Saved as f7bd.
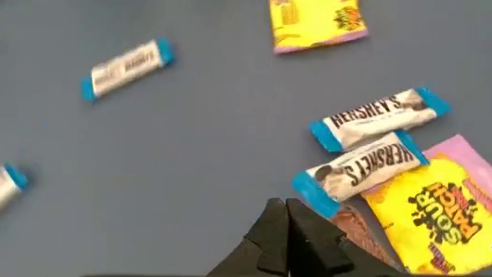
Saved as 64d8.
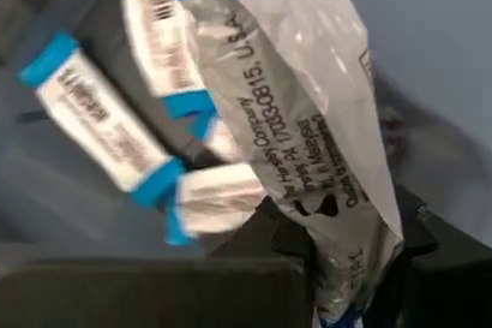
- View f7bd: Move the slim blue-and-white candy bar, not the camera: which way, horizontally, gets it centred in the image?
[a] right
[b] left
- a
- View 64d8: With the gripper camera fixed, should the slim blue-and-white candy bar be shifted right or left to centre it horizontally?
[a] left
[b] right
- b
